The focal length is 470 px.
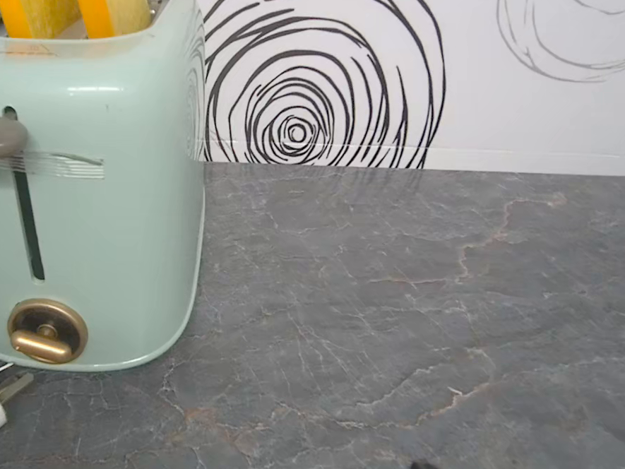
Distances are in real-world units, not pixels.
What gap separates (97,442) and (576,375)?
28.1cm

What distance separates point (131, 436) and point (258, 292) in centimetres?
13.4

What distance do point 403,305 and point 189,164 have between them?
0.611 feet

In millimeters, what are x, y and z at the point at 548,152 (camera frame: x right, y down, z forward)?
(241, -84, 603)

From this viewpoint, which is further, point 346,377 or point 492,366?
point 492,366

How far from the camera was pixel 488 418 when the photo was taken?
29.7cm

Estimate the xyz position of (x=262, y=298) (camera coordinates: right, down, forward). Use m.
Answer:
(-0.037, 0.042, 0.335)

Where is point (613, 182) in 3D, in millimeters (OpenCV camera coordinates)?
(284, -50, 573)

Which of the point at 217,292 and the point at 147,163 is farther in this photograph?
the point at 217,292

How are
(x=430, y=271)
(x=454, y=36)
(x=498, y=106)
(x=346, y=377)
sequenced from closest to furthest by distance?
(x=346, y=377) < (x=430, y=271) < (x=454, y=36) < (x=498, y=106)

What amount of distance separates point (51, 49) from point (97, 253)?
0.086 meters

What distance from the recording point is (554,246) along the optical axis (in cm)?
45.7

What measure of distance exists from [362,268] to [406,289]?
0.033m

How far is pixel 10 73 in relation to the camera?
0.161 m

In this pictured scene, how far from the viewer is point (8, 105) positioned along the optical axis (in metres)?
0.159

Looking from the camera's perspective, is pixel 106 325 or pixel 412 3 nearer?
pixel 106 325

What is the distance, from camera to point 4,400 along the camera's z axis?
0.205m

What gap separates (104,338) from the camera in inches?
8.81

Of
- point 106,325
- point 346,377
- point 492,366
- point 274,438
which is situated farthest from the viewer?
point 492,366

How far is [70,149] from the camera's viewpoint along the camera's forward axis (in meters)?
0.171

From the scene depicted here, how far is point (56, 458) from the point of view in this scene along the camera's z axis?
0.213 meters

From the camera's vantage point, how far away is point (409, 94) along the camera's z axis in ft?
1.760

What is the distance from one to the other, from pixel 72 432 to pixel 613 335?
0.345m
